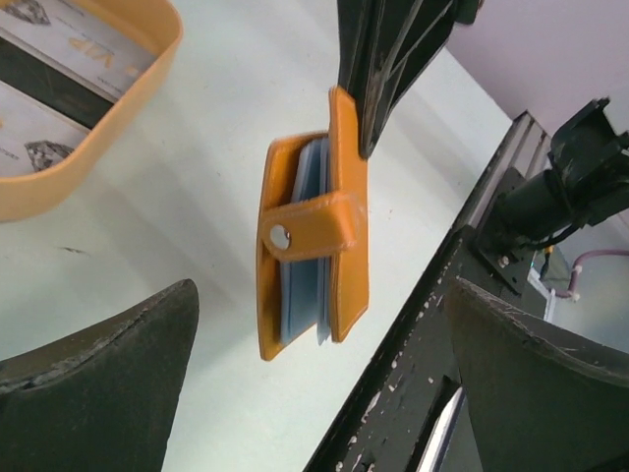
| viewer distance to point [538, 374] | 3in |
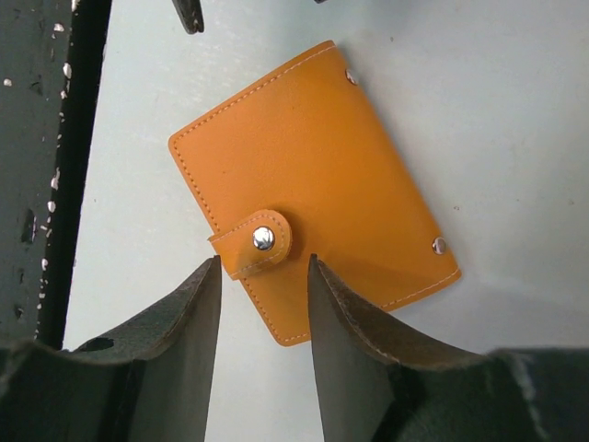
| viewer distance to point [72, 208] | 8in |
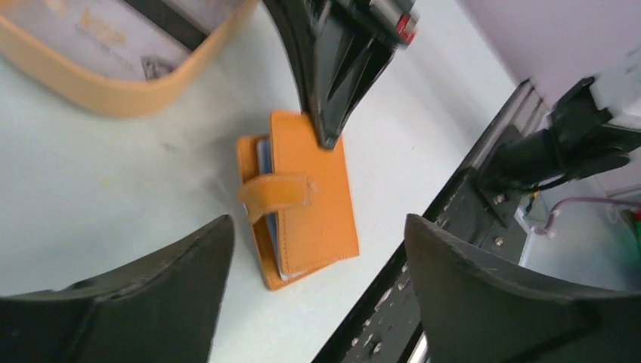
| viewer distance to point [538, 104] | 25in |
